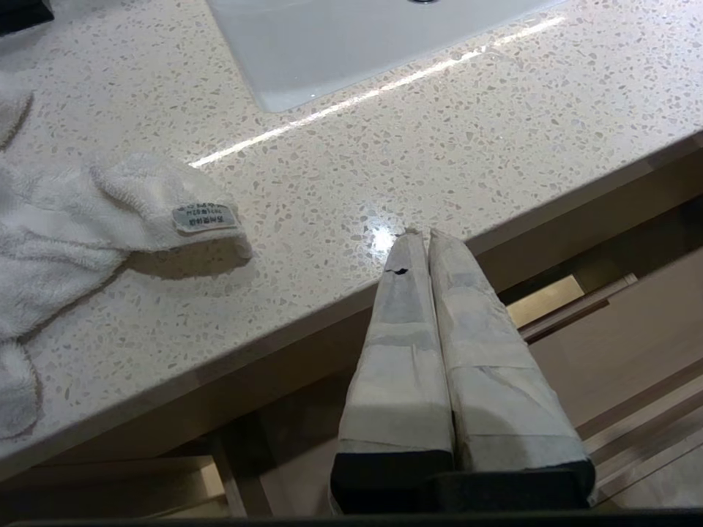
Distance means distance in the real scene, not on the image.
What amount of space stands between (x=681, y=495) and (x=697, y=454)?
0.097 meters

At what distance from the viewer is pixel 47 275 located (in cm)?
25.1

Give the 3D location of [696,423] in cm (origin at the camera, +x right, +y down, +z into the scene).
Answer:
(44.9, 20.8, 57.2)

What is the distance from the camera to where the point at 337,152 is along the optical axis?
11.21 inches

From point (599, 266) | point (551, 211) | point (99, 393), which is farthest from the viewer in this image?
point (599, 266)

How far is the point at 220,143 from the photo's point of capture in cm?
29.2

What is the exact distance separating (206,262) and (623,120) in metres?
0.264

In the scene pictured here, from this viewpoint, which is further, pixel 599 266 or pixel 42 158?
pixel 599 266

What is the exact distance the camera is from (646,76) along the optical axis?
0.958 feet

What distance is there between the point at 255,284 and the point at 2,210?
140 mm

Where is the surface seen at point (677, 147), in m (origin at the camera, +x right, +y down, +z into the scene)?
(0.211, -0.075, 0.288)

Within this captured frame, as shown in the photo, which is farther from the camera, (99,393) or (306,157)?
(306,157)

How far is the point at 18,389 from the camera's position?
0.230 metres

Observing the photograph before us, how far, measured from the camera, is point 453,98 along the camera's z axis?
29.4cm

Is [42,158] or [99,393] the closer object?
[99,393]

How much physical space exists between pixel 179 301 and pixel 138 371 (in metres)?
0.040

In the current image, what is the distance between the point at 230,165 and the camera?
0.938 feet

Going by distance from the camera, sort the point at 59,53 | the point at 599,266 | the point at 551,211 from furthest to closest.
1. the point at 599,266
2. the point at 59,53
3. the point at 551,211

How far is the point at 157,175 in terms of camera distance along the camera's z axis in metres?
0.247

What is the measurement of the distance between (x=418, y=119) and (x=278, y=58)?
0.263m

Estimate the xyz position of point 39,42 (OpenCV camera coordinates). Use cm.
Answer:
(-20.9, -14.9, 33.3)

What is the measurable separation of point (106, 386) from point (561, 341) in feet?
2.472

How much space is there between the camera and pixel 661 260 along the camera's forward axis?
843mm
